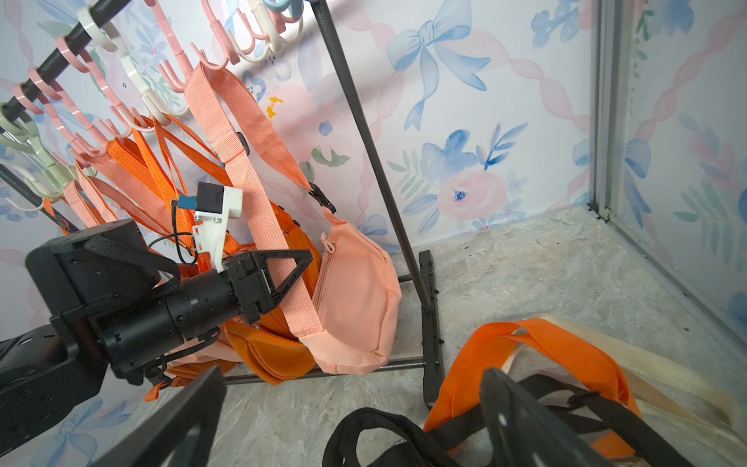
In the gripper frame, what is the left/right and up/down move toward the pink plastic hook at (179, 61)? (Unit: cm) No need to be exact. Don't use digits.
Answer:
Left twenty-one centimetres; up twelve centimetres.
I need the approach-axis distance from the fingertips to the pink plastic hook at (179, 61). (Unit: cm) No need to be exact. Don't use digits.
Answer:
Twenty-nine centimetres.
